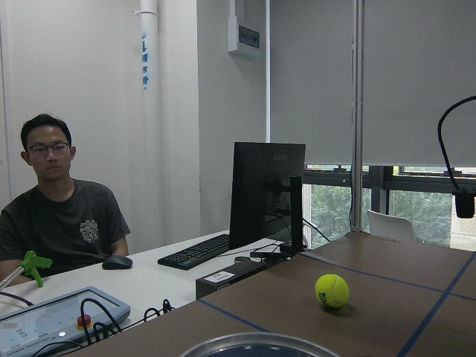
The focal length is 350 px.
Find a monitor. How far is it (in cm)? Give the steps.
Location: (265, 166)
Endpoints: (265, 236), (269, 143)
Span in pixels = sqrt((269 - 265)^2 + (236 - 143)^2) = 93 px
Actual span: about 31.3 cm
Depth = focal length * actual span / span in pixels = 350 * 31.3 / 93 = 117.8 cm
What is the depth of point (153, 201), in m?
2.545
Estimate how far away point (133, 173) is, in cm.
258.2
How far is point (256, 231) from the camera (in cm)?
110.8
